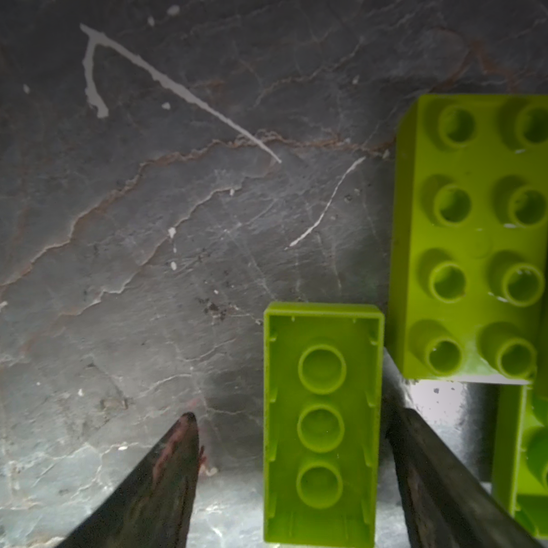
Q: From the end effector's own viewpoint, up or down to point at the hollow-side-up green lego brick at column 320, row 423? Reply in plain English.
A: Needs to go up.
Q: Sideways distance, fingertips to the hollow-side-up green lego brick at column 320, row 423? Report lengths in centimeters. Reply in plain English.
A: 0.7 centimetres right, approximately.
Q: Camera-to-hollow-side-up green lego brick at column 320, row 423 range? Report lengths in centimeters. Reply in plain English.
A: That's 8.6 centimetres.
